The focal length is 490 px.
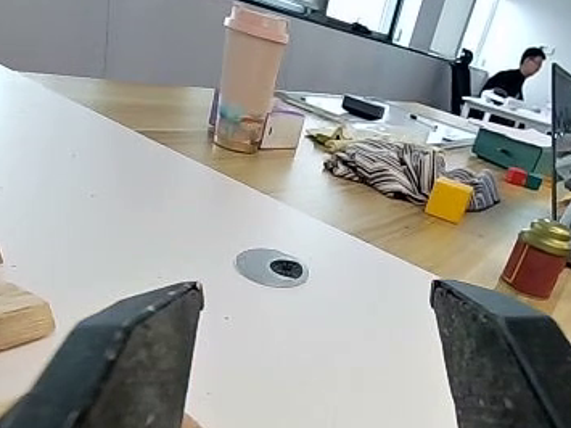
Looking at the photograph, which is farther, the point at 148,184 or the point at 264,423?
the point at 148,184

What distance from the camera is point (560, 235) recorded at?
0.471 meters

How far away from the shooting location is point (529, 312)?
7.2 centimetres

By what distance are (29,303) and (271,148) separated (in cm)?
59.3

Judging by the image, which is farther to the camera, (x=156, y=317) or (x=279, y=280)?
(x=279, y=280)

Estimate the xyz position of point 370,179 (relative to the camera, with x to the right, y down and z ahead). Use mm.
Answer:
(128, -51, 739)

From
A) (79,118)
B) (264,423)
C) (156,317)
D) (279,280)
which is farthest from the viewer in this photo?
(79,118)

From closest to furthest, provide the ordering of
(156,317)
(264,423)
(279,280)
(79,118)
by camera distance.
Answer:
(156,317)
(264,423)
(279,280)
(79,118)

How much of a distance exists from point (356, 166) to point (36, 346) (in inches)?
22.77

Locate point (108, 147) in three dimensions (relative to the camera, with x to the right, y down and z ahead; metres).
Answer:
(-0.202, -0.074, 0.585)

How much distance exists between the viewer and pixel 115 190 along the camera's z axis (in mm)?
470

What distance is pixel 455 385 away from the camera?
85 millimetres

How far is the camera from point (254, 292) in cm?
34.9

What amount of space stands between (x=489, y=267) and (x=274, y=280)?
0.301 metres

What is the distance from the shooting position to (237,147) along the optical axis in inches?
29.61

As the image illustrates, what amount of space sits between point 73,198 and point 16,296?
189mm

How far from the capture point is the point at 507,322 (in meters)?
0.069

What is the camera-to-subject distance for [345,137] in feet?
3.066

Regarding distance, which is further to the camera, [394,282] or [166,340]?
[394,282]

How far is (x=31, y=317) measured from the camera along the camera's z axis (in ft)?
0.827

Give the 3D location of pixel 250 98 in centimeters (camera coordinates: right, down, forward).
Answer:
(-4.9, -15.9, 71.7)

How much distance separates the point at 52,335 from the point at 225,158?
1.575ft

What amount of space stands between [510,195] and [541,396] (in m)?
0.955
